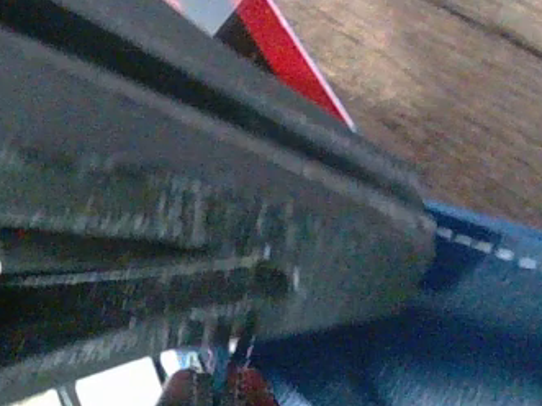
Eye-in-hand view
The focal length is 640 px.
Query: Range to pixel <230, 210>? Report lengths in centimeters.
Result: roughly 6.6 centimeters
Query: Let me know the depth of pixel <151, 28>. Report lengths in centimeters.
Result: roughly 7.2 centimeters
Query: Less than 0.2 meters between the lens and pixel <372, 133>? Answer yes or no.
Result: yes
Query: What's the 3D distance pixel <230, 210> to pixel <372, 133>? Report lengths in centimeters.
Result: roughly 5.0 centimeters
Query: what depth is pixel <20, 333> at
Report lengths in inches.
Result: roughly 3.3 inches
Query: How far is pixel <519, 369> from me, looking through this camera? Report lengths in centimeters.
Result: roughly 8.4 centimeters
